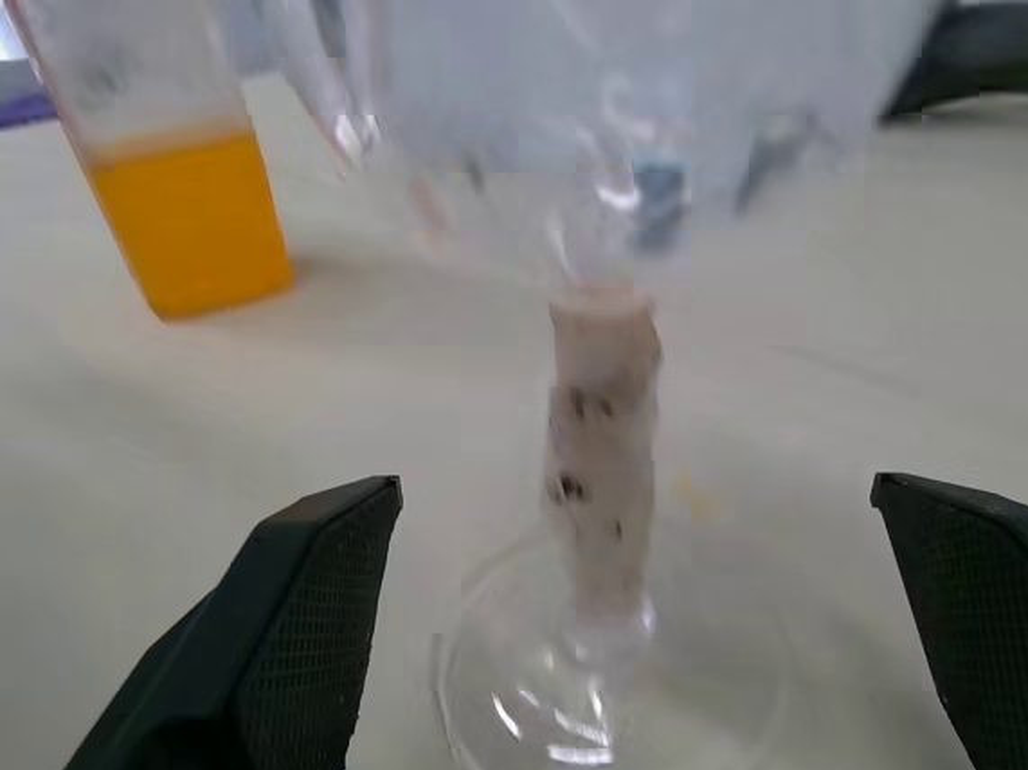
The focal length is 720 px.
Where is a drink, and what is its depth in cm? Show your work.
Location: (173, 250)
Edges: (167, 136), (214, 310)
Span in the image = √((214 - 167)² + (310 - 136)²) = 180 px
Actual span ≈ 6.3 cm
Distance from the camera = focal length · actual span / span in the image = 720 · 6.3 / 180 = 25.2 cm
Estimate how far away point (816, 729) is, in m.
0.122
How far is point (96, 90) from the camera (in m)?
0.224
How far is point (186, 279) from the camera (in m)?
0.263
